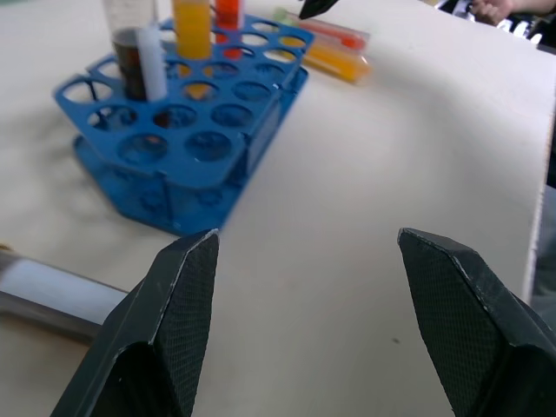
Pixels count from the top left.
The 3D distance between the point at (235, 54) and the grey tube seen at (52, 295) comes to 23.9 cm.
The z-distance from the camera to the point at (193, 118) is 22.6 cm.
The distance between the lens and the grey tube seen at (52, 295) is 15.5 cm.
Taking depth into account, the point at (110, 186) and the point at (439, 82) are 38.0 cm apart.
